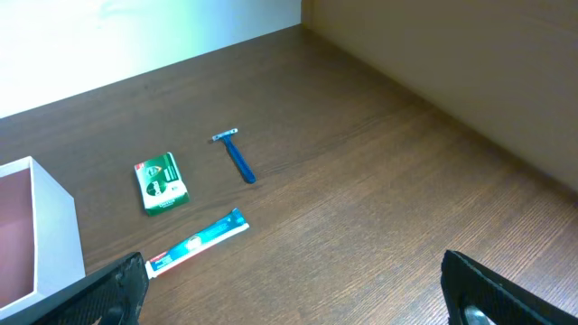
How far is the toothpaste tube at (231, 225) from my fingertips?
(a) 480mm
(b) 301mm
(b) 301mm
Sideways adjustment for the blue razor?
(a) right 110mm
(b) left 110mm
(b) left 110mm
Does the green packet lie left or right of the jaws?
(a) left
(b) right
(a) left
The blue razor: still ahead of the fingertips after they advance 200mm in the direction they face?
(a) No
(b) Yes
(b) Yes
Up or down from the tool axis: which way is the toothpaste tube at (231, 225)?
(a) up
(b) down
(b) down
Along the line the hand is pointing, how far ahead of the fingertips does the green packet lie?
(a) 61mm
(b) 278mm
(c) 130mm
(b) 278mm
